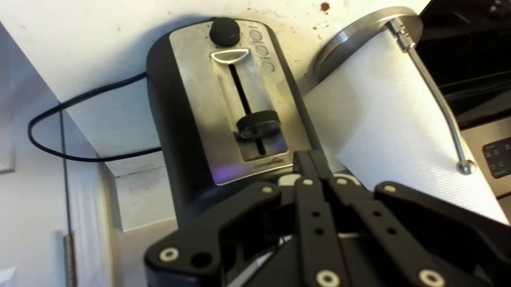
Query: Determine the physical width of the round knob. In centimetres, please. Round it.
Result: 3 cm
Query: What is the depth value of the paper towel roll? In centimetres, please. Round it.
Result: 38 cm
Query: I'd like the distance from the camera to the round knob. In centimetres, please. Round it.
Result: 27 cm
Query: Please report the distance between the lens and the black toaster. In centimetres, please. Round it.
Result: 27 cm
